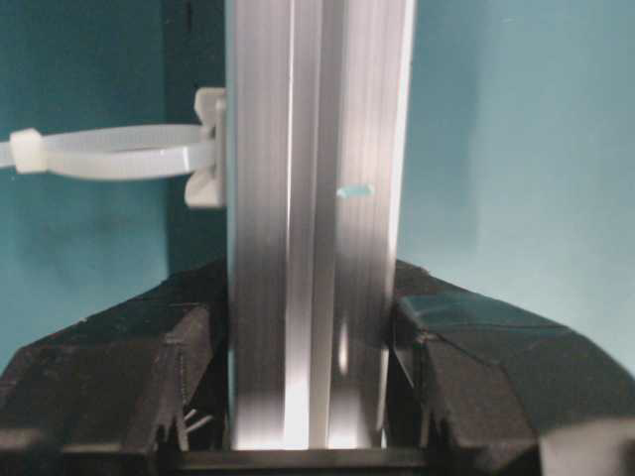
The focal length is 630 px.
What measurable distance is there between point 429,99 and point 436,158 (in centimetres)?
1.6

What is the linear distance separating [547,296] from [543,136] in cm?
4.6

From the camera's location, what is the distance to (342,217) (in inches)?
4.45

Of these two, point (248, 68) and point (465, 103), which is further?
point (465, 103)

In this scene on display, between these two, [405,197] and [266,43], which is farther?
[405,197]

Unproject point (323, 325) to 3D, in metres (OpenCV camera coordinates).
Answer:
(0.003, 0.017, 0.117)

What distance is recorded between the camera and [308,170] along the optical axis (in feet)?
0.367

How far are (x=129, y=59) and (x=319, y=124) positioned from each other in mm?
71

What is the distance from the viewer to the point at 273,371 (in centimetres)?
11.9

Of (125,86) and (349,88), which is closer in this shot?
(349,88)

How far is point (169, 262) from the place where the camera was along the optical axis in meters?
0.175

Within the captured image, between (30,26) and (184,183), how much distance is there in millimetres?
54

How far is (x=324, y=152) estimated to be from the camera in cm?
11.1

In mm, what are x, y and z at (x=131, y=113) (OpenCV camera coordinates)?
(-45, -31, 162)

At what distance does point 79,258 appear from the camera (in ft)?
0.573

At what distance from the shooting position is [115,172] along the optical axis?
110 mm

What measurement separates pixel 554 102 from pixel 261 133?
0.090m

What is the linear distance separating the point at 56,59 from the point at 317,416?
10.8 cm

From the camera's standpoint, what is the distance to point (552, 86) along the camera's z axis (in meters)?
0.162

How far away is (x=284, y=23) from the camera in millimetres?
106

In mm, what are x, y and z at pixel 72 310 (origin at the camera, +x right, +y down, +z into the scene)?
(-66, 22, 179)
